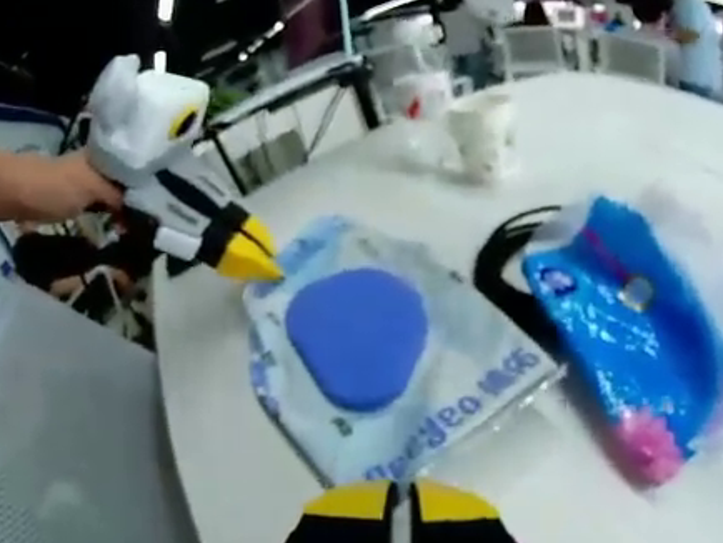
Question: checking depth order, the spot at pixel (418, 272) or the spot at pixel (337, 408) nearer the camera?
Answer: spot at pixel (337, 408)

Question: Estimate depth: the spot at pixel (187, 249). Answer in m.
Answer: 0.222

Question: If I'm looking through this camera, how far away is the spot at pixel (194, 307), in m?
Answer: 0.334

